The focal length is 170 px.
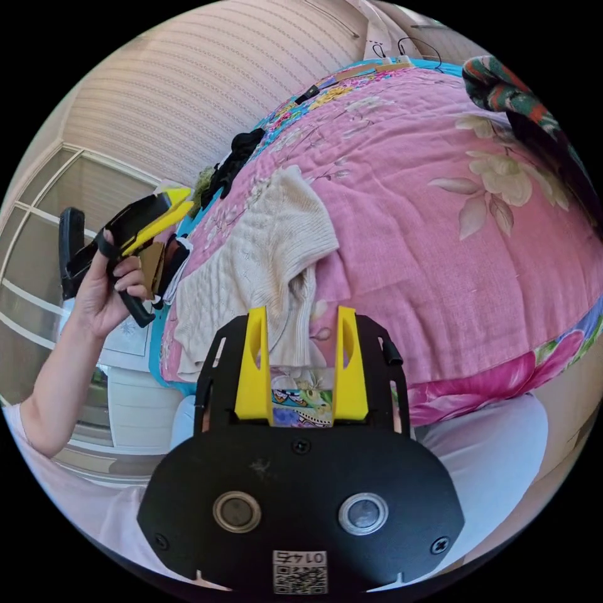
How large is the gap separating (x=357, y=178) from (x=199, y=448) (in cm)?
28.2

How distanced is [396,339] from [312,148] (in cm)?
40.6

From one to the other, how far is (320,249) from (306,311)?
6.4cm

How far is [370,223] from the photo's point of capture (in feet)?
0.53

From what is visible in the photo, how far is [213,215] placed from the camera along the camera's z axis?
23.63 inches

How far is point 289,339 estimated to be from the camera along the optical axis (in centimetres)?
18.5

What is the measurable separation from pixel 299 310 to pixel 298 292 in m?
0.02

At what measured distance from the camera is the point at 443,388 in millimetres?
108

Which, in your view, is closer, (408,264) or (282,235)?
(408,264)

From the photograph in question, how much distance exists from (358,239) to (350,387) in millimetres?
148

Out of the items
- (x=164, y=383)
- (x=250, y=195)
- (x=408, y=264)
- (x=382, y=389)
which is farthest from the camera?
(x=164, y=383)

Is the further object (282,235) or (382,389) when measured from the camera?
(282,235)

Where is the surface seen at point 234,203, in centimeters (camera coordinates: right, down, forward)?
(-21.4, -33.0, 48.3)

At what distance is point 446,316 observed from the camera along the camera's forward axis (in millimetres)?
104

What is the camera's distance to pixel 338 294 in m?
0.17

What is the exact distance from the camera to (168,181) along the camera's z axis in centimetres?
123.6

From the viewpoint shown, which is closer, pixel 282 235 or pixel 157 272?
pixel 282 235

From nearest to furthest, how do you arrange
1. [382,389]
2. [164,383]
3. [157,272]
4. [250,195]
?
[382,389], [250,195], [157,272], [164,383]

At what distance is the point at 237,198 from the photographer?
1.570 ft

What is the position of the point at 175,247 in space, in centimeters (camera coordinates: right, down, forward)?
(-55.3, -25.9, 63.0)

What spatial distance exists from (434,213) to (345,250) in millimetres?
96

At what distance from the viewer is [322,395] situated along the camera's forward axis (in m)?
0.18

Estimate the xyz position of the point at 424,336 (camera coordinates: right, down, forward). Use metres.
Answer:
(0.095, 0.023, 0.115)
